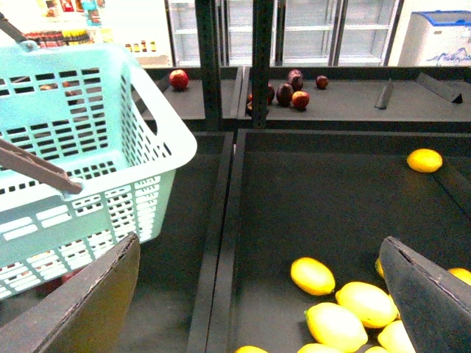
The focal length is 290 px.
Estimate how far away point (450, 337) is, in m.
0.07
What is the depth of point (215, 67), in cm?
85.8
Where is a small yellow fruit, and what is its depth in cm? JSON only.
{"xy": [311, 275], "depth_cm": 51.5}
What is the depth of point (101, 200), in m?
0.31
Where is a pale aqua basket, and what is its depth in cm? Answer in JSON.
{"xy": [69, 112], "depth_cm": 47.9}
